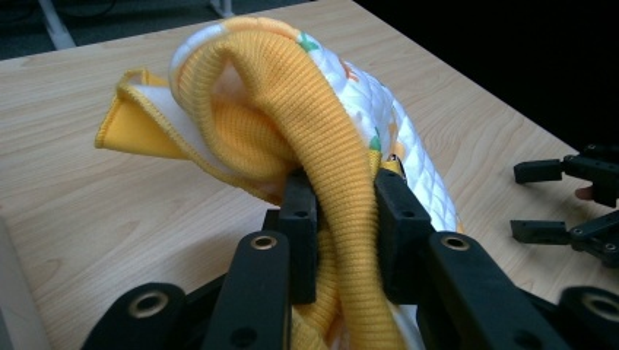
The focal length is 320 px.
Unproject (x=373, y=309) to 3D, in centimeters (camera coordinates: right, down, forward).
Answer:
(1.6, 3.4, 7.9)

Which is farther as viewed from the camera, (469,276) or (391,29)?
(391,29)

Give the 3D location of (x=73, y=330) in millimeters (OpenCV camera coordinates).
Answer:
(-140, 92, 187)

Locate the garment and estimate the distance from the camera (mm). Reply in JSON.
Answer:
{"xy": [292, 94], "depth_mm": 87}

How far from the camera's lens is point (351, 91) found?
99 mm

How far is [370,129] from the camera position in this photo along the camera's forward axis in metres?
0.10

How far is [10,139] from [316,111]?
0.978 ft

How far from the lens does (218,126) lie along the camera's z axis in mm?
97

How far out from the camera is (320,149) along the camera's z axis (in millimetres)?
88

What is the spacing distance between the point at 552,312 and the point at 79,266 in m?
0.25

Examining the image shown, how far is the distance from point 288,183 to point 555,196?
36.5 centimetres

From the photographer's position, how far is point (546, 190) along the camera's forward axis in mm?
342

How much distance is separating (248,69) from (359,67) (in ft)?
1.19

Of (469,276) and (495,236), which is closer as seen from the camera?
(469,276)

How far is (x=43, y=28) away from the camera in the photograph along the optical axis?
1.32m

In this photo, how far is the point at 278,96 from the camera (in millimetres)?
87

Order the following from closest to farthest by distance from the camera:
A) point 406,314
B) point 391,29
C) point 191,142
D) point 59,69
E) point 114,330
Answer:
point 114,330, point 406,314, point 191,142, point 59,69, point 391,29

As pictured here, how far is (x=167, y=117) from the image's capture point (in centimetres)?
10.2
